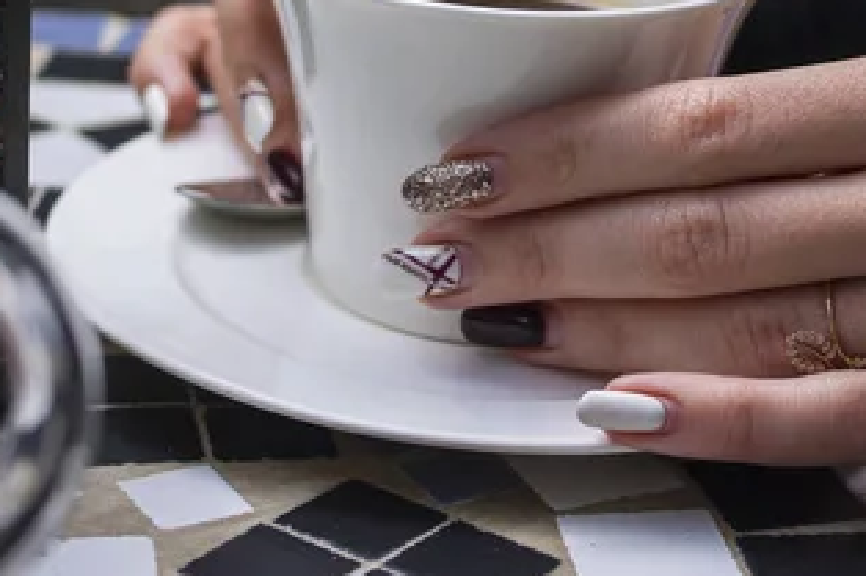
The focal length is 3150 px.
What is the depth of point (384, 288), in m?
0.55
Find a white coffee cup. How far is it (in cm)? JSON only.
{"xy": [472, 50], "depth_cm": 52.0}
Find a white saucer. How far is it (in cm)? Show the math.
Position in the image: (279, 318)
Endpoints: (59, 202), (616, 450)
Apparent size = √((616 − 59)² + (450 − 202)²) = 610 px
Actual size ≈ 10.6 cm
Distance from the camera = focal length × actual size / apparent size = 3150 × 10.6 / 610 = 54.7 cm
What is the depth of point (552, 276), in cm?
53.6
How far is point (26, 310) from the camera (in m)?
0.38
